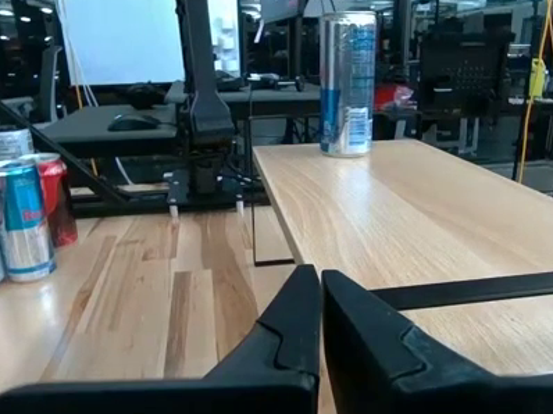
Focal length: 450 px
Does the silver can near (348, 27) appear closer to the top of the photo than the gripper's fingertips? Yes.
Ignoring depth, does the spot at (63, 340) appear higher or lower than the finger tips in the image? In the image, the spot at (63, 340) appears lower than the finger tips.
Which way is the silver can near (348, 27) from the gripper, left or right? That's right.
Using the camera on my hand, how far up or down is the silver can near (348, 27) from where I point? Should be 66 mm up.
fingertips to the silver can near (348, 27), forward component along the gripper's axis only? Looks like 362 mm.
